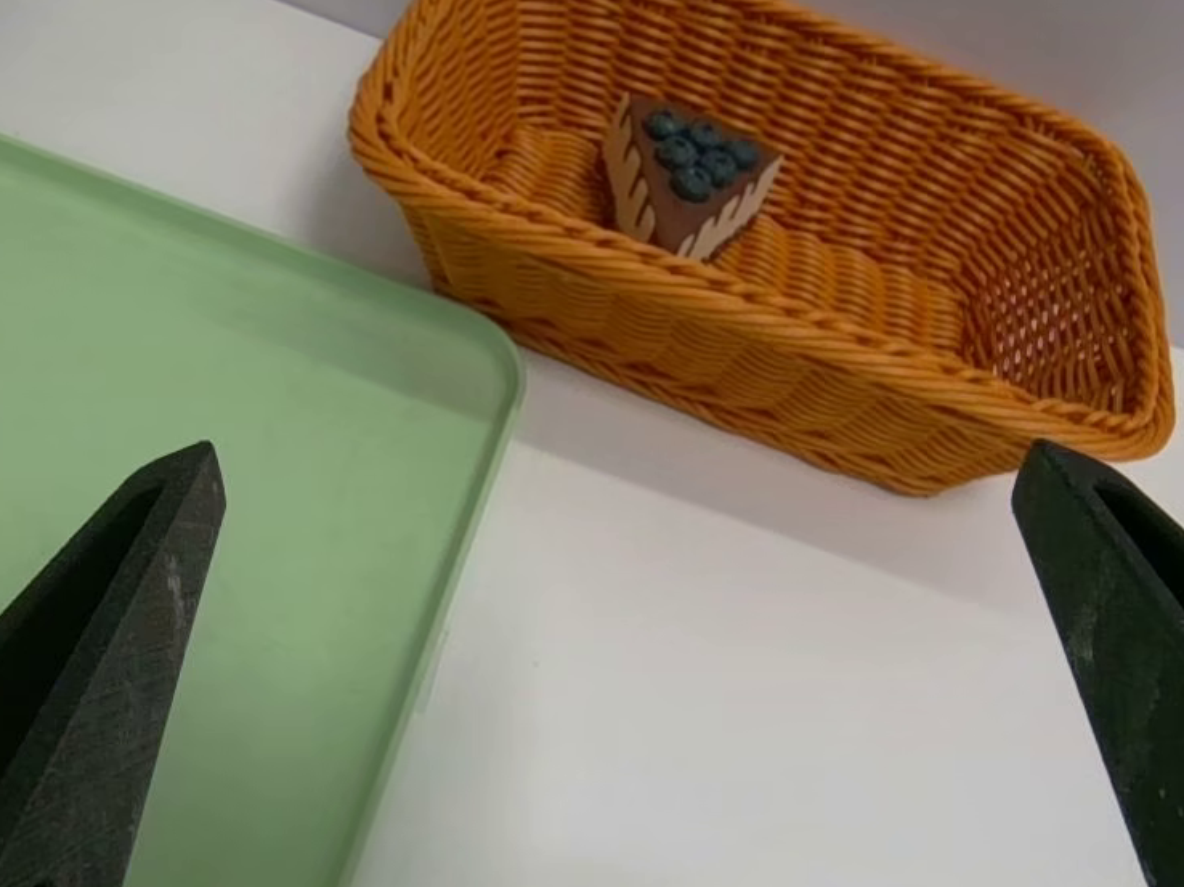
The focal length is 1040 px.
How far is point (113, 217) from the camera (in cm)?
39.5
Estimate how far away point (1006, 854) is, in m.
0.338
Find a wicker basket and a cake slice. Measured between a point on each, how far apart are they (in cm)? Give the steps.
Wicker basket: at (998, 302), depth ≈ 45.3 cm
Cake slice: at (690, 170), depth ≈ 39.3 cm
Gap in the image plane ≈ 14.9 cm
Depth gap = 45.3 − 39.3 = 6.0 cm
Total distance = √(gap in the image plane² + depth gap²) = √(14.9² + 6.0²) = 16.1 cm
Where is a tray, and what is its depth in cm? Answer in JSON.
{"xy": [13, 323], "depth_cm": 35.8}
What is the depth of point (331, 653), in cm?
32.0
